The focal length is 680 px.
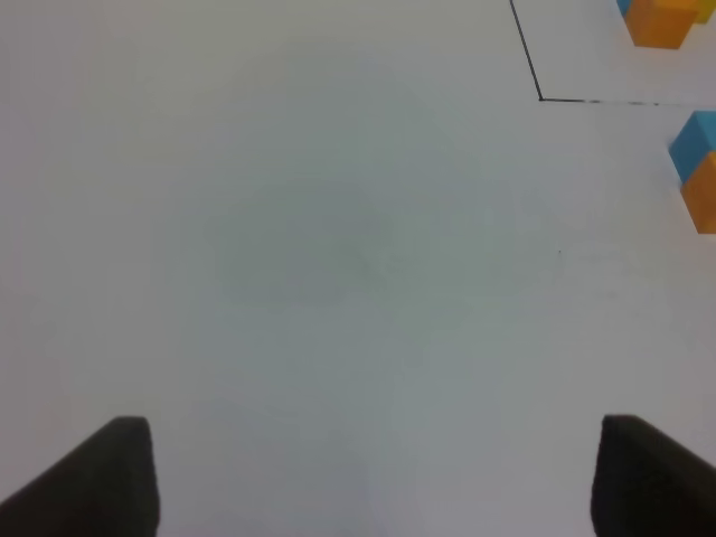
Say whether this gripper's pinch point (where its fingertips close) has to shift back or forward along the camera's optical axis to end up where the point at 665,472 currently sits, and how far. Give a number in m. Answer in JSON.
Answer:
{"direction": "back", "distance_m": 0.025}

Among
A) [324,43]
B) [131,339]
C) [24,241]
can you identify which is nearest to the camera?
[131,339]

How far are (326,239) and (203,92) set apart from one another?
0.151 metres

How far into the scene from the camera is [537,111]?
1.672 ft

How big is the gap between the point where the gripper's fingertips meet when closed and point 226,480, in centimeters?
23.6

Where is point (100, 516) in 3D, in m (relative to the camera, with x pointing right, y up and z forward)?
(-0.038, -0.035, 0.098)

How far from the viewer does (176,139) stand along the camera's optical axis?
17.90 inches

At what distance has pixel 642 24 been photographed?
1.829 ft

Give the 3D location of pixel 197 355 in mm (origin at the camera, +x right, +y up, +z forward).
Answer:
(-91, -45, 372)

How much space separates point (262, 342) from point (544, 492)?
0.169 meters

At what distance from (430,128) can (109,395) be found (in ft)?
0.916

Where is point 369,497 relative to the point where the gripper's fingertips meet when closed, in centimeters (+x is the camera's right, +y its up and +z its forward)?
(-0.1, -8.2, 21.7)

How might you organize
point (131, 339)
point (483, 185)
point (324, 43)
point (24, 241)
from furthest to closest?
point (324, 43) > point (483, 185) > point (24, 241) > point (131, 339)

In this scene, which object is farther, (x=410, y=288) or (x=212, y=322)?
(x=410, y=288)

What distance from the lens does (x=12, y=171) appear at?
42.5cm

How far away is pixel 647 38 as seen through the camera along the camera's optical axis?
1.839 ft

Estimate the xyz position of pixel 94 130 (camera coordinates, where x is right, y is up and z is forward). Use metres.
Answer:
(-0.177, 0.094, 0.451)

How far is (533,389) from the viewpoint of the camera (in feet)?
1.256

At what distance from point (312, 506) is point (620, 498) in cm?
24.5

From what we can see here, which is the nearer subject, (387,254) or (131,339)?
(131,339)

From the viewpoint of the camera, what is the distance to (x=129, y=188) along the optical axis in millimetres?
428

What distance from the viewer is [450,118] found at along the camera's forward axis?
1.625 feet

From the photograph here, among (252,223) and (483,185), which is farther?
(483,185)

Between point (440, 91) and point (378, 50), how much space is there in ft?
0.198

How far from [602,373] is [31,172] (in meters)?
0.366

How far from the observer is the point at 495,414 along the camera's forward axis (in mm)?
372

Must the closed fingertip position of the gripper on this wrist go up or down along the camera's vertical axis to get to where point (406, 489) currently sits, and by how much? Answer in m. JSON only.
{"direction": "down", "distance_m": 0.079}
